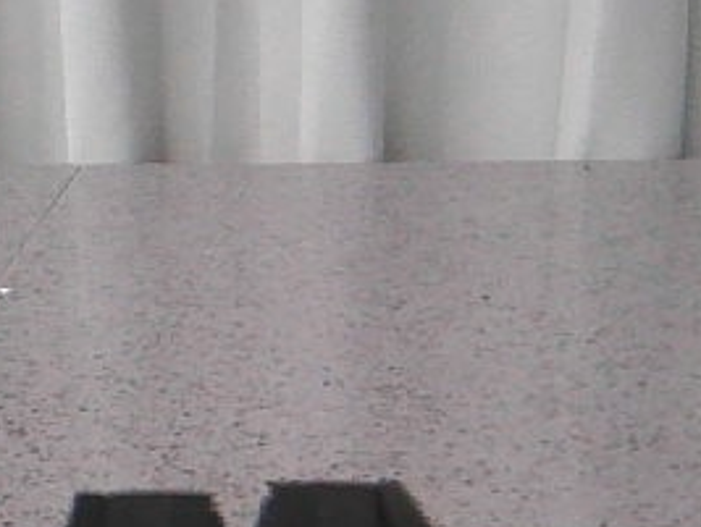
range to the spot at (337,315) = 50.0 cm
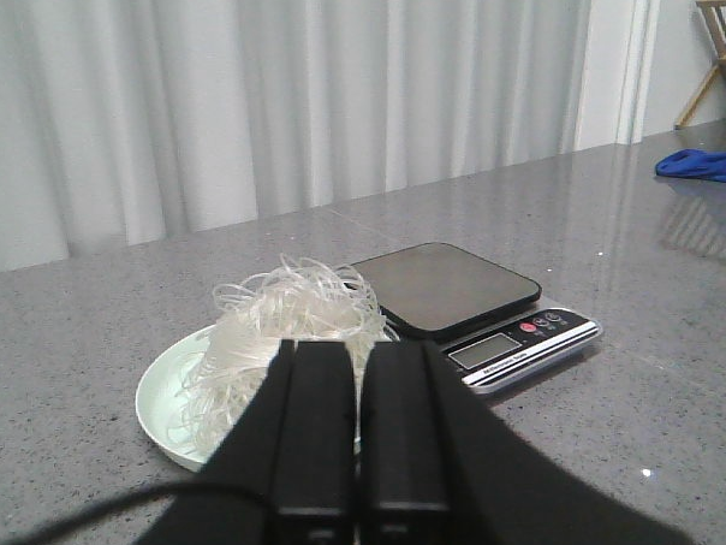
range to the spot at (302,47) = 76.4 cm
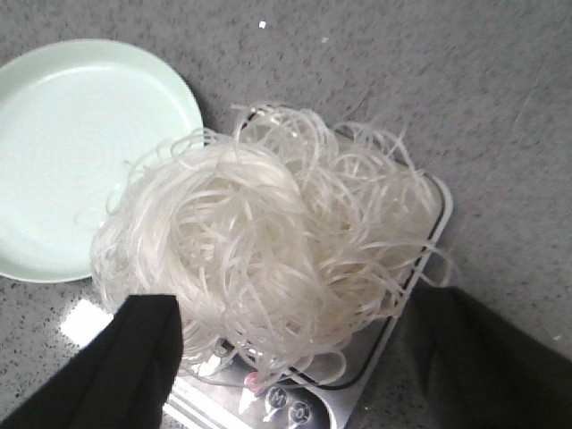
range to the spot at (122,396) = 8.4 cm
